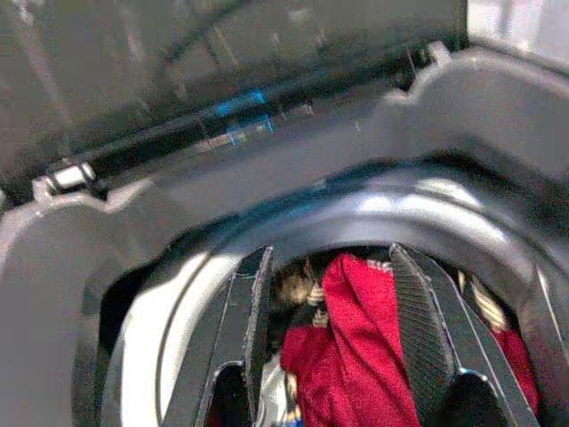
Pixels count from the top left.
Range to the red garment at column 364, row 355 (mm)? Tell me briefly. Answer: 333 mm from the camera.
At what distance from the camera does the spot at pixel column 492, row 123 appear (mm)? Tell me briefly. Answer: It's about 318 mm away.
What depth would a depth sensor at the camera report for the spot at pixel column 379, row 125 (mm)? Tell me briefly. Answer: 345 mm or so.
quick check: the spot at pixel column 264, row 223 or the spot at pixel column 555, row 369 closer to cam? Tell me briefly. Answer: I'd say the spot at pixel column 555, row 369.
